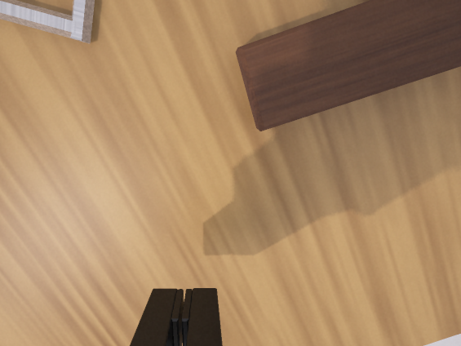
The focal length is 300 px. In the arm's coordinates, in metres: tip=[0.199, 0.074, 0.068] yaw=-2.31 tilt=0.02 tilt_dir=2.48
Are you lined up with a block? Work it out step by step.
Block: pixel (354, 55)
Spot straight below the gripper: (191, 262)
Error right in the picture ≈ 0.052 m
Error up in the picture ≈ 0.078 m
Picture right, in the arm's axes = (cos(yaw), sin(yaw)) = (cos(-2.31), sin(-2.31)) = (-0.674, -0.739)
Picture up, in the arm's axes = (-sin(yaw), cos(yaw)) = (0.739, -0.674)
Move = error right * picture right + error up * picture up = 0.052 * (-0.674, -0.739) + 0.078 * (0.739, -0.674) = (0.023, -0.091) m
Goal = tip + move = (0.199, 0.074) + (0.023, -0.091) = (0.222, -0.017) m
Distance to move = sqrt(0.023^2 + (-0.091)^2) = 0.094 m
Lined up (within 0.02 m)? 0.094 >= 0.02, so no
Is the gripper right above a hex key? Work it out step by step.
Hex key: pixel (38, 15)
Spot straight below the gripper: (191, 262)
Error right in the picture ≈ -0.043 m
Error up in the picture ≈ 0.090 m
Picture right, in the arm's axes = (cos(yaw), sin(yaw)) = (cos(-2.31), sin(-2.31)) = (-0.674, -0.739)
Picture up, in the arm's axes = (-sin(yaw), cos(yaw)) = (0.739, -0.674)
Move = error right * picture right + error up * picture up = -0.043 * (-0.674, -0.739) + 0.090 * (0.739, -0.674) = (0.095, -0.029) m
Goal = tip + move = (0.199, 0.074) + (0.095, -0.029) = (0.294, 0.045) m
Distance to move = sqrt(0.095^2 + (-0.029)^2) = 0.099 m
Lined up (within 0.02 m)? 0.099 >= 0.02, so no
